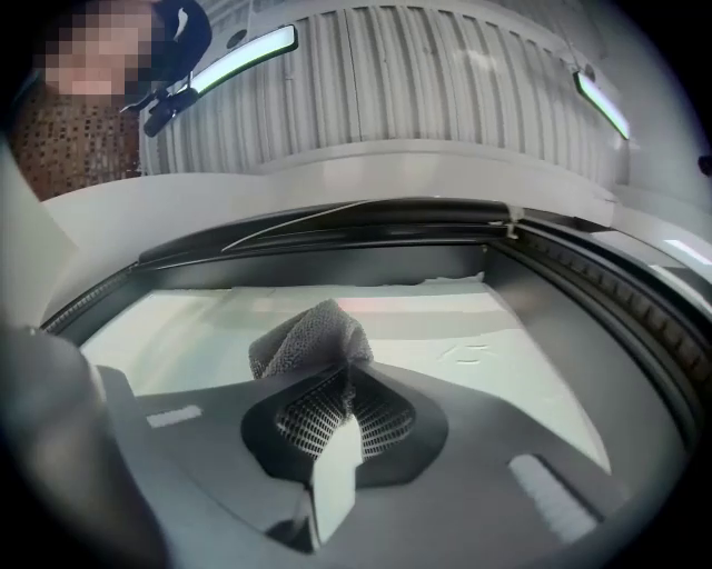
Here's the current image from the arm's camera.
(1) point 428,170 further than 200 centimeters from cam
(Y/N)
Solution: N.
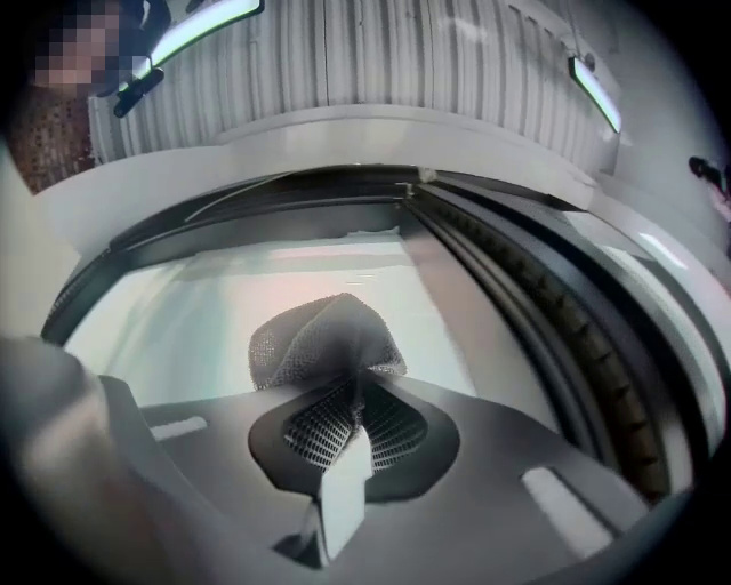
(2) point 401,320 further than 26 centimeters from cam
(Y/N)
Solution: N.
